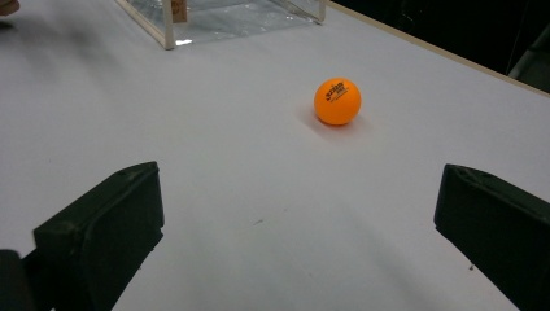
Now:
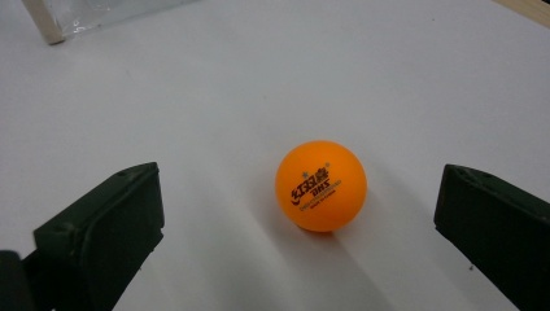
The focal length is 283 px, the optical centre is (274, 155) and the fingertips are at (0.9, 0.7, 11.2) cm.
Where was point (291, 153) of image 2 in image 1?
[321, 85]
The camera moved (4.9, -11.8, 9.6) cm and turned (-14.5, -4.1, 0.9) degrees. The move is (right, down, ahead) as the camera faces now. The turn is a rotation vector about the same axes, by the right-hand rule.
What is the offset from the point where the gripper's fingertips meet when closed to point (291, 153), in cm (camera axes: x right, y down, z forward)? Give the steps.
In image 1: (321, 85)
Lens distortion: small
With the camera's turn undone = (321, 85) rotated by (14.5, 4.1, -0.9) degrees = (346, -1)
Parallax in y = -1 - 153 = -154 px
Pixels from centre = -1 - 155 = -156 px
Depth = (focal length × move down - pixels from centre × move ahead) / parallax = (283 × (-11.8) - (-156) × 9.6) / (-154) = (-3339.4 - (-1497.6)) / (-154) = -1841.8 / (-154) = 12.0 cm
Right of the camera = (x - centre x) × depth / focal length = (291 - 274) × 12.0 / 283 = 0.7 cm
Down from the camera = (y - centre y) × depth / focal length = (153 - 155) × 12.0 / 283 = -0.1 cm
Offset = (right, down, depth) - fingertips = (0.7, -0.1, 12.0) - (0.9, 0.7, 11.2) = (-0.2, -0.8, 0.8) cm
Would closing now pinch that exact spot? maybe
